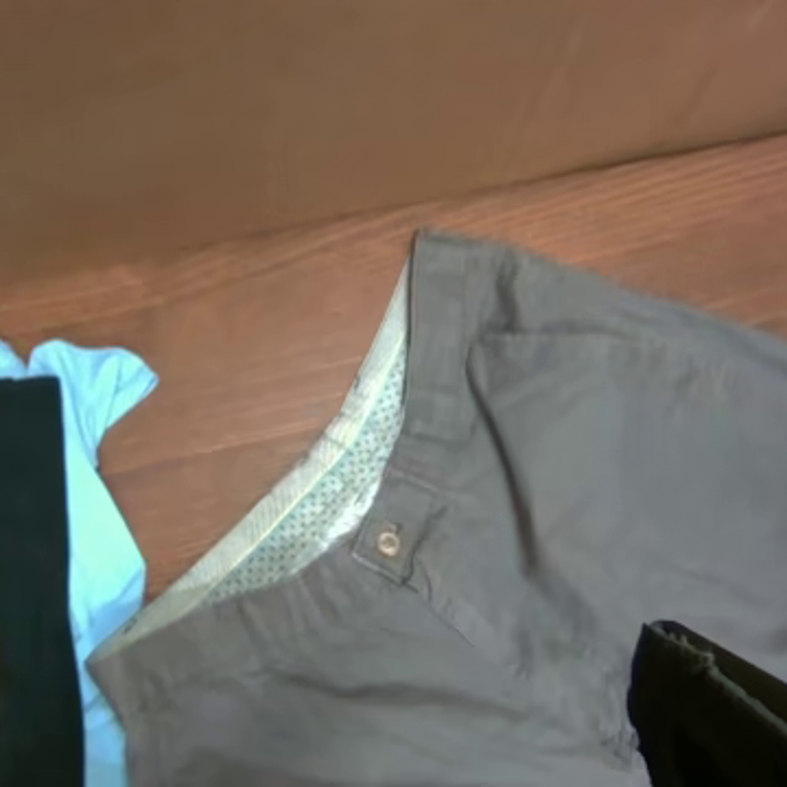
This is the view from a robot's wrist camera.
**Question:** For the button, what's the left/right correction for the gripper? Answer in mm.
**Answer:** right by 45 millimetres

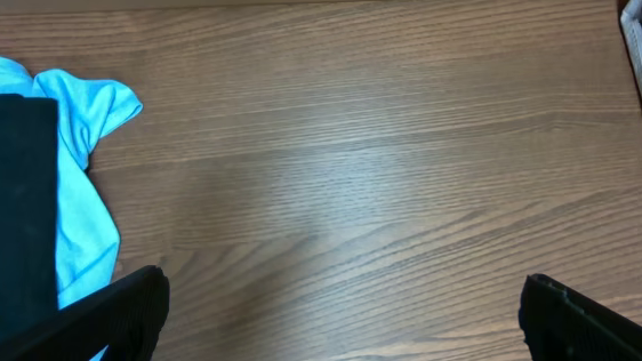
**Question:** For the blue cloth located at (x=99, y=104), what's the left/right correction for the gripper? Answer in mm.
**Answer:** left by 239 millimetres

